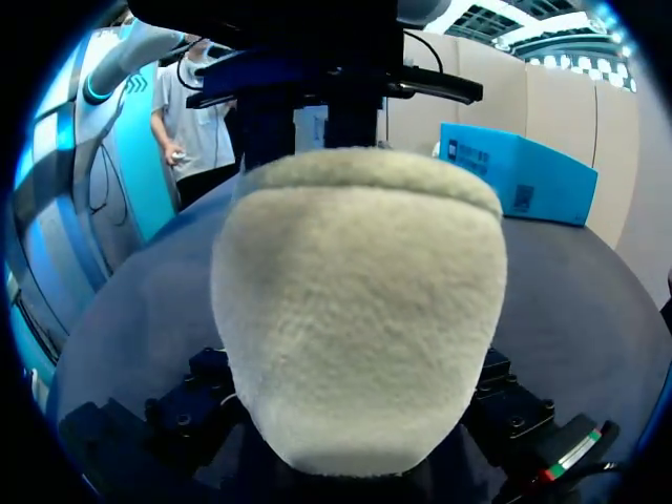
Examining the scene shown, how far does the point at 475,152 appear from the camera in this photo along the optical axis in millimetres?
367

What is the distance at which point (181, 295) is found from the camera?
175 mm

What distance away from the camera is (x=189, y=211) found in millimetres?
376

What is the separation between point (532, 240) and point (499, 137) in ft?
0.607

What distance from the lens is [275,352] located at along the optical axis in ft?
0.145

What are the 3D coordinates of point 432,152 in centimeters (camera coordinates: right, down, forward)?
(72.8, -94.8, 173.2)

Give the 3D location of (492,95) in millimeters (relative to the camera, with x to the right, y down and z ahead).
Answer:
(1273, -1466, 1260)

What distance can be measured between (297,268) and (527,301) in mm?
210

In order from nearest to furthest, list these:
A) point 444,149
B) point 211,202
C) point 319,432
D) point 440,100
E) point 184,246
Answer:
point 319,432, point 184,246, point 211,202, point 444,149, point 440,100

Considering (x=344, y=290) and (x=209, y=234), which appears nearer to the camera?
(x=344, y=290)

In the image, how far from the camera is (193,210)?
37.9 cm

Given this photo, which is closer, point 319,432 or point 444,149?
point 319,432

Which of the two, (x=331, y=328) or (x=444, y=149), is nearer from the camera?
(x=331, y=328)

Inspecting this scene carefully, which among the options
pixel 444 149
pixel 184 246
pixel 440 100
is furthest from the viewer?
pixel 440 100

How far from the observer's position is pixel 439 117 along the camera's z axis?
4.982ft

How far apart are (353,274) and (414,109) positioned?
79.55 inches

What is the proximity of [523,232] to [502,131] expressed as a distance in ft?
0.572

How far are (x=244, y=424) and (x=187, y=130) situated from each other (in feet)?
3.954

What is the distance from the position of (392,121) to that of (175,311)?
1971 millimetres

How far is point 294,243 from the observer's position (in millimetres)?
44

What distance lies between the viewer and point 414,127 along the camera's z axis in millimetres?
1619

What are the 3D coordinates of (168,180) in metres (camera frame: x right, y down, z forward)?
(-1.693, -0.727, 1.435)

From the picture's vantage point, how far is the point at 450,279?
1.70 inches
